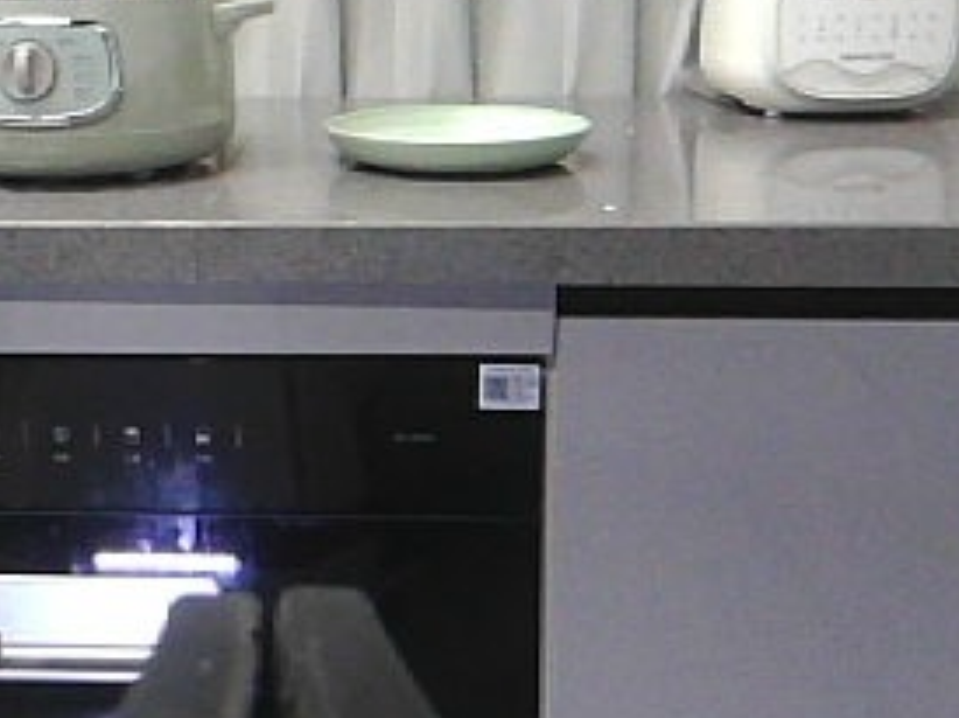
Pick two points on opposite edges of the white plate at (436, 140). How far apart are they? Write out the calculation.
Real span: about 17.6 cm
Edge pixels: (334, 140), (582, 140)
Span in pixels = 582 - 334 = 248 px
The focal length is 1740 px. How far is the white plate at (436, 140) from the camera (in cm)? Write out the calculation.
Distance = focal length * real span / span in pixels = 1740 * 17.6 / 248 = 123.5 cm
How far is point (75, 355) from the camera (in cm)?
111.2
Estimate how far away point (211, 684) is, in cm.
10.1
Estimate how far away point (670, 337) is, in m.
1.08
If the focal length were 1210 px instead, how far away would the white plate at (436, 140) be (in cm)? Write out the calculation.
Distance = focal length * real span / span in pixels = 1210 * 17.6 / 248 = 85.9 cm
